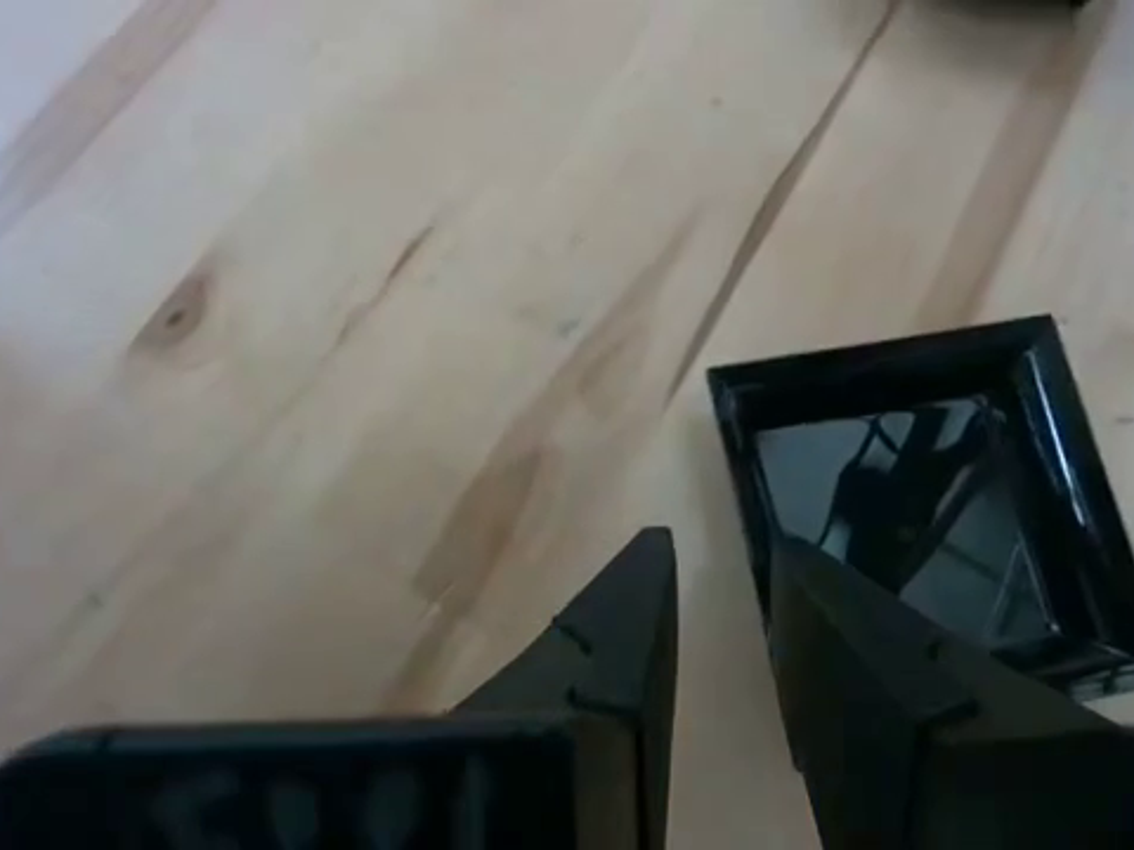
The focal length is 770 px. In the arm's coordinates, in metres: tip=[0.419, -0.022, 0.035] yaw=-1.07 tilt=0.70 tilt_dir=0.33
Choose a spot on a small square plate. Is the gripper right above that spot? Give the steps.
Small square plate: at (939, 499)
Spot straight below the gripper: (703, 587)
Gap right in the picture ≈ 0.041 m
Gap up in the picture ≈ 0.015 m
Picture right, in the arm's axes = (cos(yaw), sin(yaw)) = (cos(-1.07), sin(-1.07)) = (0.480, -0.877)
Picture up, in the arm's axes = (-sin(yaw), cos(yaw)) = (0.877, 0.480)
Move = gap right × picture right + gap up × picture up = 0.041 × (0.480, -0.877) + 0.015 × (0.877, 0.480) = (0.033, -0.029) m
New position = tip + move = (0.419, -0.022) + (0.033, -0.029) = (0.452, -0.051) m
Length of the move = √(0.033² + (-0.029)²) = 0.044 m
Lined up (within 0.02 m)? 0.044 ≥ 0.02, so no
